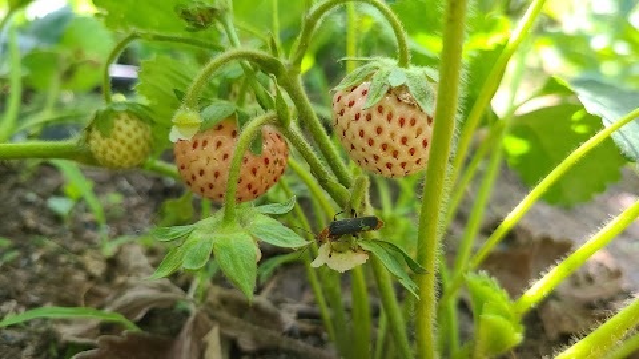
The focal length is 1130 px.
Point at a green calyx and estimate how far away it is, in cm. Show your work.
Pixel: (394, 81)
Endpoints: (348, 75), (435, 89)
Apparent size = sqrt((435 - 348)^2 + (89 - 75)^2) = 88 px
Actual size: about 2.2 cm
Depth = focal length * actual size / apparent size = 1130 * 2.2 / 88 = 28.2 cm
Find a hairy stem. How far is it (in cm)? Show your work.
Pixel: (312, 269)
Endpoints: (284, 178), (333, 342)
Apparent size = sqrt((333 - 284)^2 + (342 - 178)^2) = 171 px
Actual size: about 5.5 cm
Depth = focal length * actual size / apparent size = 1130 * 5.5 / 171 = 36.3 cm
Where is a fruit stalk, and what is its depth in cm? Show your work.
Pixel: (237, 161)
Endpoints: (224, 222), (258, 116)
Apparent size = sqrt((258 - 224)^2 + (222 - 116)^2) = 111 px
Actual size: about 2.7 cm
Depth = focal length * actual size / apparent size = 1130 * 2.7 / 111 = 27.5 cm
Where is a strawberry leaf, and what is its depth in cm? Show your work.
Pixel: (554, 146)
Endpoints: (511, 126), (618, 180)
Apparent size = sqrt((618 - 511)^2 + (180 - 126)^2) = 120 px
Actual size: about 4.0 cm
Depth = focal length * actual size / apparent size = 1130 * 4.0 / 120 = 37.7 cm
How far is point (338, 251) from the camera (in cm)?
27.2
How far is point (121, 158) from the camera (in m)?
0.32
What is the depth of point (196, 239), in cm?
26.8
